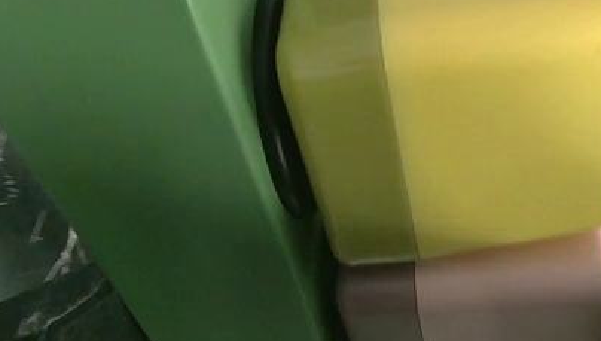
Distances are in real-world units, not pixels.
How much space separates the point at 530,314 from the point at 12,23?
77 millimetres

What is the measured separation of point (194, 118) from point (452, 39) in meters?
0.030

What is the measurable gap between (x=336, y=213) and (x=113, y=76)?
0.034 metres

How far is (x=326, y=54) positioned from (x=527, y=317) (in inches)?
2.03

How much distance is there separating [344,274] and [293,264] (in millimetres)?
13

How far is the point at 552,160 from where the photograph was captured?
3.13 inches

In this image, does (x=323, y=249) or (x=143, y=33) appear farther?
(x=323, y=249)

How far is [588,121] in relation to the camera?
76 mm

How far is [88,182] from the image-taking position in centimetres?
8.0

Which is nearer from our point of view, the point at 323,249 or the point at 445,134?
the point at 445,134

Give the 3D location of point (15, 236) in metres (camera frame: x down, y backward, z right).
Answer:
(0.019, -0.202, -0.081)

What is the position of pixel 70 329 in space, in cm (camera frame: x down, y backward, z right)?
(2.0, -8.8, -2.9)

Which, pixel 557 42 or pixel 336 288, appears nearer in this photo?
pixel 557 42

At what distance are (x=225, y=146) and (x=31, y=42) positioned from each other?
0.072 feet

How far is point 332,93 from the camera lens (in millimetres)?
76

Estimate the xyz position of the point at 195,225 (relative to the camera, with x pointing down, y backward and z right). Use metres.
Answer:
(0.007, -0.084, -0.013)

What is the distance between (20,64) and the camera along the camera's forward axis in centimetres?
7.0

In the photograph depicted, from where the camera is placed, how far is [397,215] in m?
0.087

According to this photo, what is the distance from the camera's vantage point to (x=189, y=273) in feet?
0.293

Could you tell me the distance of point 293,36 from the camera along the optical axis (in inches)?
3.00

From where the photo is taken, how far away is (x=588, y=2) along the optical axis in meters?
0.070
